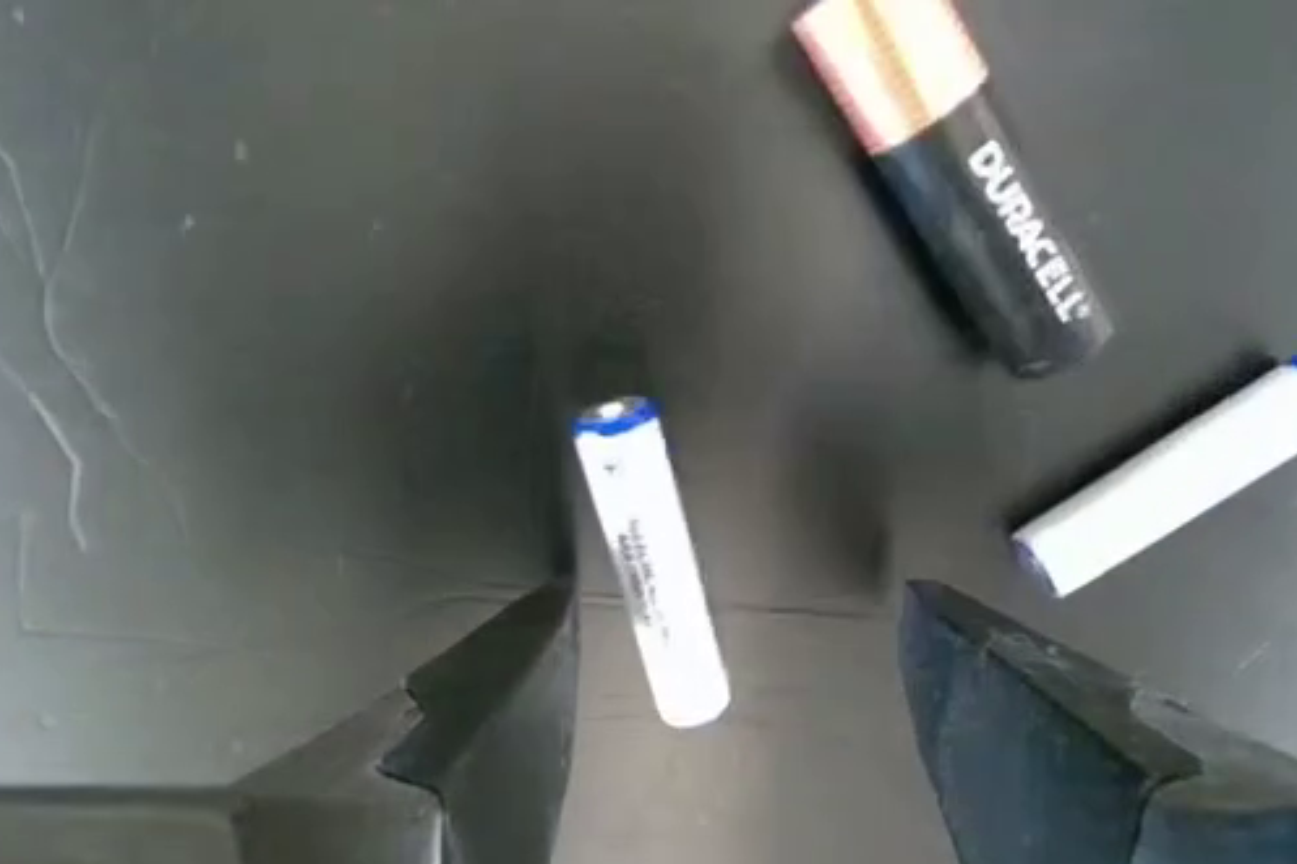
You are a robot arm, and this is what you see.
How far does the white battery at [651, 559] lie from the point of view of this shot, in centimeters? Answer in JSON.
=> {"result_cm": 10}
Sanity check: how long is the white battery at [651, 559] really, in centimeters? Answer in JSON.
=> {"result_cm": 4}
